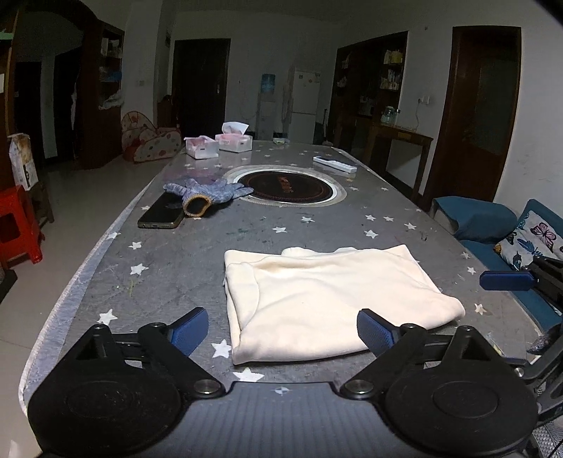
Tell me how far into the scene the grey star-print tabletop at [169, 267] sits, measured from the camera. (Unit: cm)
about 32.7 centimetres
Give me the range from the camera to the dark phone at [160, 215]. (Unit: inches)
about 17.0 inches
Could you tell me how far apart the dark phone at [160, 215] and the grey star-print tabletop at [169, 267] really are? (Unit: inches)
about 5.9 inches
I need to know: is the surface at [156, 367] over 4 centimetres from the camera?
yes
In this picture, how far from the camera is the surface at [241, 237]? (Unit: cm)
about 40.9 centimetres
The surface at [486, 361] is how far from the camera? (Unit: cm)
about 5.4 centimetres
